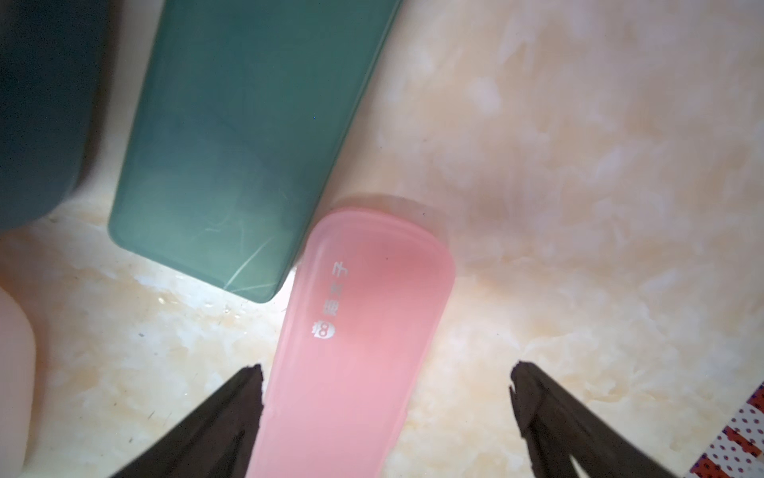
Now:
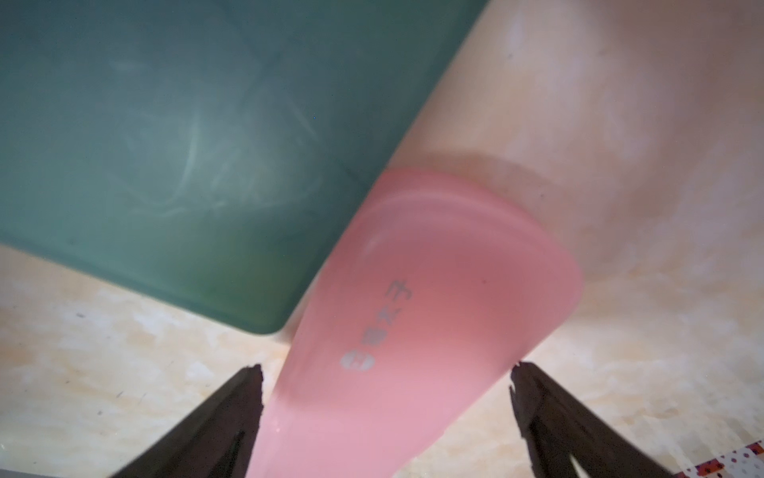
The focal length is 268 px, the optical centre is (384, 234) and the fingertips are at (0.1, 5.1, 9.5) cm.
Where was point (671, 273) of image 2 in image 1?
[532, 255]
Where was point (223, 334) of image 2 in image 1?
[236, 341]
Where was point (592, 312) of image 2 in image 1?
[492, 294]
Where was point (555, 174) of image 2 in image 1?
[426, 200]
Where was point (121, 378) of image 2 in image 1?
[156, 395]
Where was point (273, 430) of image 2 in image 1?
[270, 419]
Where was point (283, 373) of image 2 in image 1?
[276, 356]
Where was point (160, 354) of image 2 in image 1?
[189, 366]
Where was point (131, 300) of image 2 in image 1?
[177, 318]
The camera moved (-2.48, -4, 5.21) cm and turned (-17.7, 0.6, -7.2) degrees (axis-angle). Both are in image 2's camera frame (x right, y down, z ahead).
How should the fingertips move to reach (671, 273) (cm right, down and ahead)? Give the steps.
In image 1: (532, 255)
Lens distortion: small
Without the rotation = (532, 255) rotated by (17.7, -0.6, 7.2) degrees = (532, 190)
Disparity in x = 532 - 671 = -139 px
Pixels from centre = 532 - 384 = 148 px
Depth = (focal length · move right - pixels from centre · move ahead) / disparity = (268 · (-2.48) - 148 · 5.21) / (-139) = (-664.64 - 771.08) / (-139) = -1435.72 / (-139) = 10.3 cm
Right of the camera = (x - centre x) · depth / focal length = (671 - 384) · 10.3 / 268 = 11.0 cm
Down from the camera = (y - centre y) · depth / focal length = (273 - 234) · 10.3 / 268 = 1.5 cm
Offset = (right, down, depth) - fingertips = (11.0, 1.5, 10.3) - (0.1, 5.1, 9.5) = (10.9, -3.6, 0.8) cm
Is that point where the fingertips would close? no
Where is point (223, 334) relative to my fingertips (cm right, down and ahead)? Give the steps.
In image 1: (236, 341)
Lens distortion: small
Without the rotation = (236, 341) rotated by (17.7, -0.6, 7.2) degrees = (235, 236)
Disparity in y = 236 - 334 = -98 px
Pixels from centre = 236 - 234 = 2 px
Depth = (focal length · move down - pixels from centre · move ahead) / disparity = (268 · (-4) - 2 · 5.21) / (-98) = (-1072 - 10.42) / (-98) = -1082.42 / (-98) = 11.0 cm
Right of the camera ≈ -6.6 cm
Down from the camera ≈ 3.8 cm
Offset = (right, down, depth) - fingertips = (-6.6, 3.8, 11.0) - (0.1, 5.1, 9.5) = (-6.7, -1.3, 1.5) cm
Is that point where the fingertips would close? no
